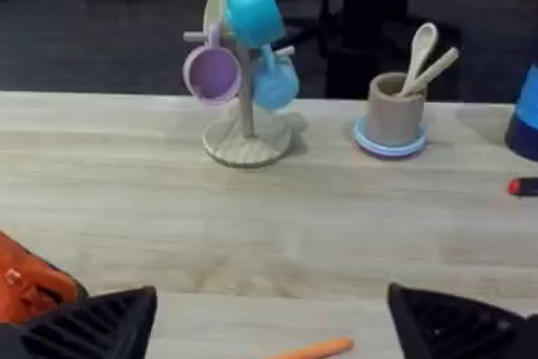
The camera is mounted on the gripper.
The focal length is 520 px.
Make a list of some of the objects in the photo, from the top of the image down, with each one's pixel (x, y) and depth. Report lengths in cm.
1. wooden spoon: [424, 40]; 53.0 cm
2. purple mug: [211, 73]; 51.3 cm
3. blue mug: [275, 80]; 53.8 cm
4. wooden spoon: [417, 84]; 51.6 cm
5. brown cup: [392, 120]; 53.6 cm
6. light blue coaster: [359, 130]; 57.8 cm
7. wooden mug rack: [251, 136]; 58.3 cm

